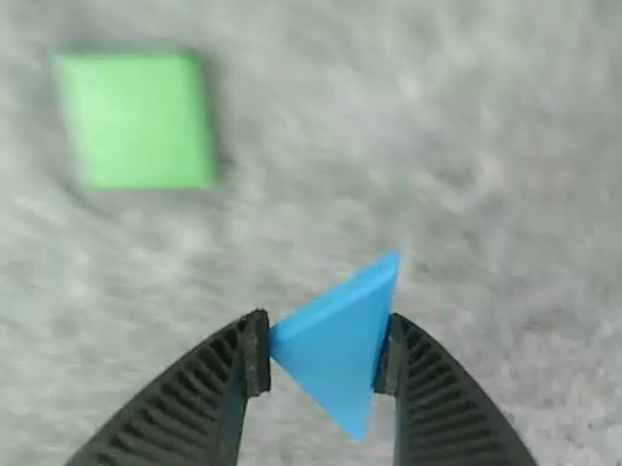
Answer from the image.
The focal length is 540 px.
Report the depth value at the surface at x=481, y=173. The depth is 166 mm.
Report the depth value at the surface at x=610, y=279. The depth is 181 mm.
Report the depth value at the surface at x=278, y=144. The depth is 162 mm.
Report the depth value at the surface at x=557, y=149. The depth is 163 mm.
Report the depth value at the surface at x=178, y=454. The depth is 83 mm.
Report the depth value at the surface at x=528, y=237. The depth is 175 mm.
